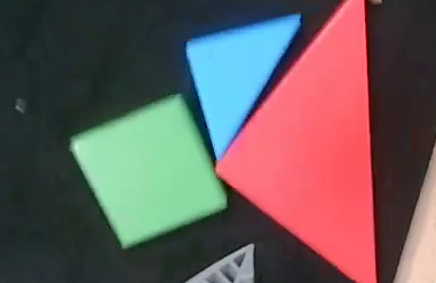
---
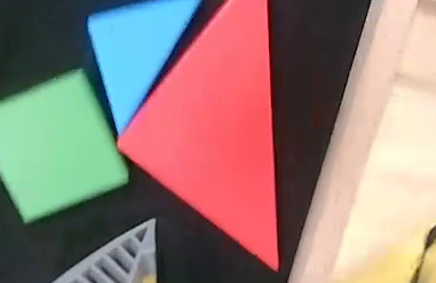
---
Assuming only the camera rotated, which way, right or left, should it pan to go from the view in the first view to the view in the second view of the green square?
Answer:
Right
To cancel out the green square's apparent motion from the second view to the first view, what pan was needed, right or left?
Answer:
Right
